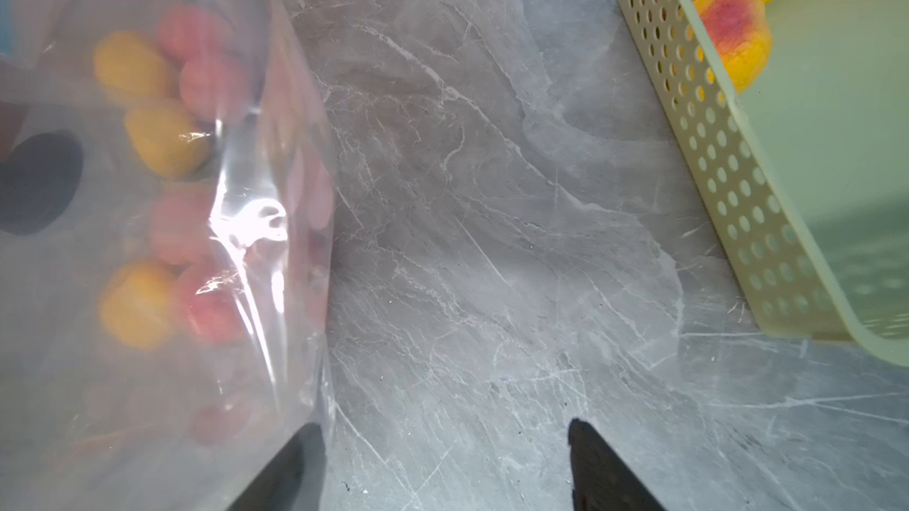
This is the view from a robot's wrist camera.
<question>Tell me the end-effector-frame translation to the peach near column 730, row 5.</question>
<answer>17.1 centimeters right, then 10.5 centimeters up, then 19.5 centimeters forward</answer>
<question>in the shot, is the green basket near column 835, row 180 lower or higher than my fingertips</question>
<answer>higher</answer>
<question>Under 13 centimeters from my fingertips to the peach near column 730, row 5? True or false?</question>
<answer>false</answer>
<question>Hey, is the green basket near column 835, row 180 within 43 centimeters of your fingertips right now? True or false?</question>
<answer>true</answer>
